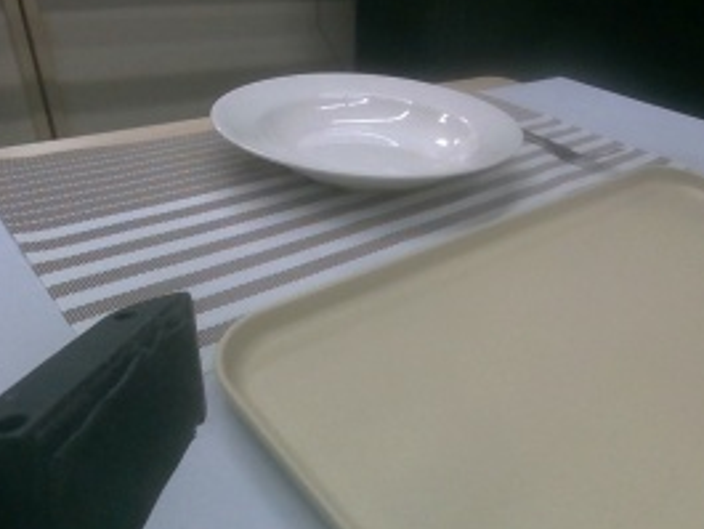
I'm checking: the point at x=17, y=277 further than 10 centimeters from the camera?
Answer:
yes
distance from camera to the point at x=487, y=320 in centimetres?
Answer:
26.2 centimeters
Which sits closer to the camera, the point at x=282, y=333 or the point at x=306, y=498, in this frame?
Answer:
the point at x=306, y=498
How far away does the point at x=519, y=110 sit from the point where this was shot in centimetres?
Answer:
55.7 centimeters
